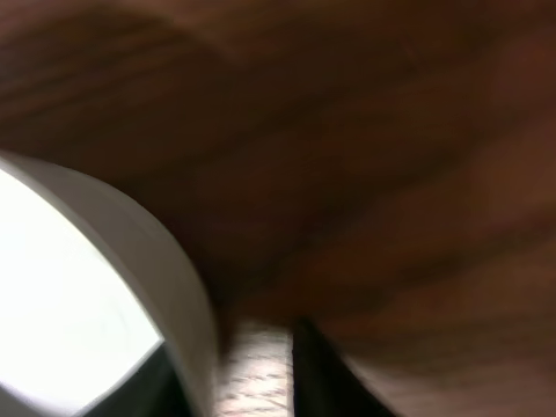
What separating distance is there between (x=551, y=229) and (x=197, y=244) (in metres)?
0.087

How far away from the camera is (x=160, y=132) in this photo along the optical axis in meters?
0.098

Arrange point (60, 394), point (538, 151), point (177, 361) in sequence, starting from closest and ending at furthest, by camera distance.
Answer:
point (177, 361) < point (538, 151) < point (60, 394)

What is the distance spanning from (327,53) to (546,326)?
8.5cm

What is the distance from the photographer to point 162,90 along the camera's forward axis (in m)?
0.097

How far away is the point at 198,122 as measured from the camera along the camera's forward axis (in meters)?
0.097

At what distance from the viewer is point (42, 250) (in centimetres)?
10.4

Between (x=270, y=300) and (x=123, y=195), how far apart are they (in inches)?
1.97

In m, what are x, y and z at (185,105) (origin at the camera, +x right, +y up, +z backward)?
(-0.024, 0.027, -0.097)

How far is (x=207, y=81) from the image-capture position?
0.312ft

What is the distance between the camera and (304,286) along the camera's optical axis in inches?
3.98

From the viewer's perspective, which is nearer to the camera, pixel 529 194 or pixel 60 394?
pixel 529 194

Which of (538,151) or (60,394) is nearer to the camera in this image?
(538,151)

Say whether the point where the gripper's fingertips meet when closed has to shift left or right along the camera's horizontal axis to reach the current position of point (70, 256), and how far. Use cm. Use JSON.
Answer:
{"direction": "left", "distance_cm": 5.1}

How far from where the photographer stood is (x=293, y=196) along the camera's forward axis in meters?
0.098

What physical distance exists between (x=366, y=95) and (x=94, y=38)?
2.87 inches

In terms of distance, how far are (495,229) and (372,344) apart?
42mm

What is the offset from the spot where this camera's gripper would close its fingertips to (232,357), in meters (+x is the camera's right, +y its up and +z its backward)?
(-0.004, -0.008, -0.012)

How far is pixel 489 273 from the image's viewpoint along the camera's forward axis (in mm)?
96

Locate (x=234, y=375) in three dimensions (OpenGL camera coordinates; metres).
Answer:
(-0.013, -0.048, -0.107)

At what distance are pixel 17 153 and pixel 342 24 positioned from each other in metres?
0.096

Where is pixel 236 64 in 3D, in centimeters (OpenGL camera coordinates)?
(-1.1, 3.6, -9.4)

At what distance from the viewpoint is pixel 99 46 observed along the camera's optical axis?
3.79 inches

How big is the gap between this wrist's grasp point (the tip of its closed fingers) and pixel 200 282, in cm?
2.1

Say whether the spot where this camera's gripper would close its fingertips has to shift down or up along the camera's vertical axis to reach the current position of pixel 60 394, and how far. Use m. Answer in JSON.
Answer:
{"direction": "down", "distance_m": 0.025}

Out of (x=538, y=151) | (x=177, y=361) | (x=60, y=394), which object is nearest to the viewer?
(x=177, y=361)

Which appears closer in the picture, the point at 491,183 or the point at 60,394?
the point at 491,183
